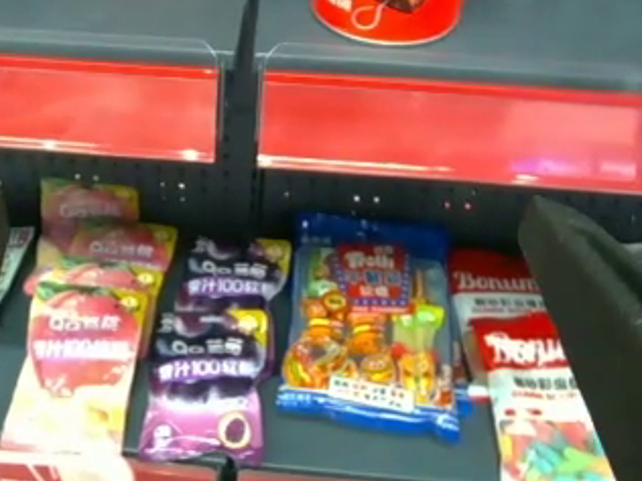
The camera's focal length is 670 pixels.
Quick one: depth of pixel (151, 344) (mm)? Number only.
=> 628
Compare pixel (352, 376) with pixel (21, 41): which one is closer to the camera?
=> pixel (21, 41)
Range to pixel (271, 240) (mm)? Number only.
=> 717
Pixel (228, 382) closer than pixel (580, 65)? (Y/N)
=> N.
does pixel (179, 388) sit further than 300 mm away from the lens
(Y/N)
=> Y.
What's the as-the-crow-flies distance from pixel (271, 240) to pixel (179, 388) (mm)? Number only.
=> 198
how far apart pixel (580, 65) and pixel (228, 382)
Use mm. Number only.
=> 418
